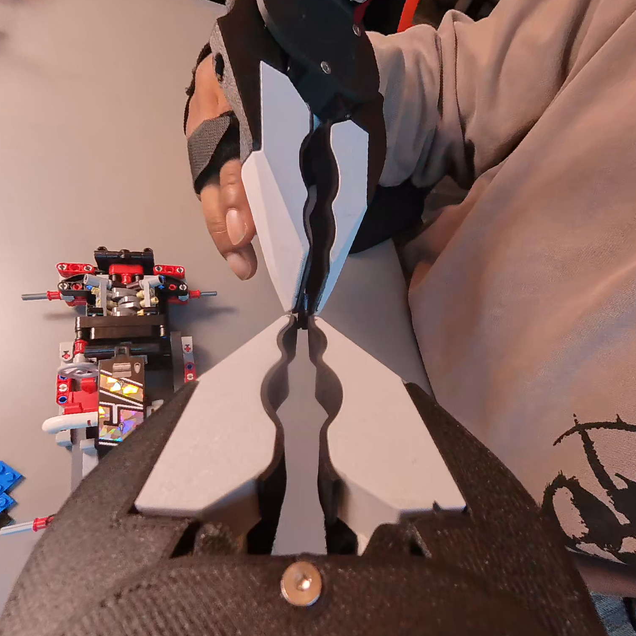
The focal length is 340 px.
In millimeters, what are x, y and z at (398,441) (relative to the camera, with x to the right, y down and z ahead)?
(18, 29, 77)

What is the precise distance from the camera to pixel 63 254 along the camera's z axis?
27.5cm

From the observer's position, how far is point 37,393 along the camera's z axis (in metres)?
0.223

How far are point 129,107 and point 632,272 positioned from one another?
45.6 cm

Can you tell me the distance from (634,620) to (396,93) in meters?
1.729

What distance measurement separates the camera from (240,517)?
0.210 feet

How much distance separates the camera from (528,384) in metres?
0.260

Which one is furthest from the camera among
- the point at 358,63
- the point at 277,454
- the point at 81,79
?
the point at 81,79

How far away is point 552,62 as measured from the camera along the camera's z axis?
12.28 inches

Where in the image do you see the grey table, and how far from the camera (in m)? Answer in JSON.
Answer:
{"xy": [31, 166], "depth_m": 0.300}

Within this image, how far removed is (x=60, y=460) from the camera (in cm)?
21.0

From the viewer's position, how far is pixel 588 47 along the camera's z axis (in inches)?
11.07

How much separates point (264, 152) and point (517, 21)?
329 millimetres

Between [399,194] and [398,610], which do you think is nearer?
[398,610]

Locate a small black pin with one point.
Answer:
(301,319)

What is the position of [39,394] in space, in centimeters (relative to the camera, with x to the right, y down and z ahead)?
(-19.4, 5.5, 22.3)

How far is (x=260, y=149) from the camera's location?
14.4 centimetres

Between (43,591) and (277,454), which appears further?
(277,454)

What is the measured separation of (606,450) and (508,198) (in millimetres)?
201

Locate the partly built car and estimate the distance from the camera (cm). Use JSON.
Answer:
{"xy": [114, 354], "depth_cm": 19.5}
